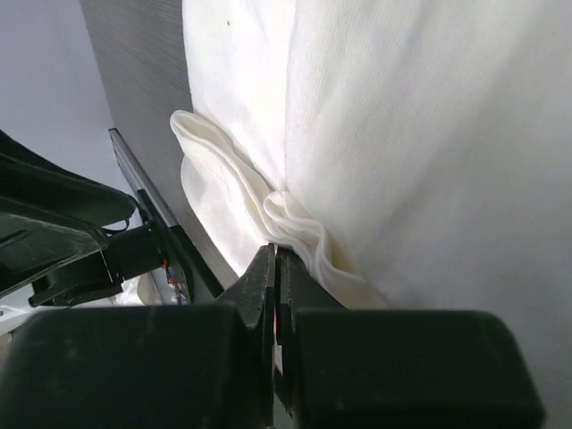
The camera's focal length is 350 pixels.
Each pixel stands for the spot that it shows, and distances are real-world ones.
how far pixel (86, 49) from pixel (166, 83)
Roughly is fine. Answer: 430mm
Of pixel (554, 88) and pixel (86, 49), which one is farther from the camera? Answer: Pixel (86, 49) is farther.
What is the depth value of pixel (166, 83)? Roughly is fine. Answer: Roughly 259mm.
How far does the camera sit from pixel (173, 313)? Roughly is fine. Answer: Somewhere near 34mm.
Looking at this photo, what's the depth of pixel (119, 279)? Roughly is fine. Answer: Close to 423mm.
How do pixel (19, 416) and pixel (346, 200) compare, which is closer to the camera? Answer: It's pixel (19, 416).
How far do you reckon pixel (119, 279) is from pixel (554, 88)? Roughly is fine. Answer: Around 453mm.
What's the 3D distance pixel (19, 416) to pixel (346, 200)? Roughly is fine. Answer: 97mm or so.
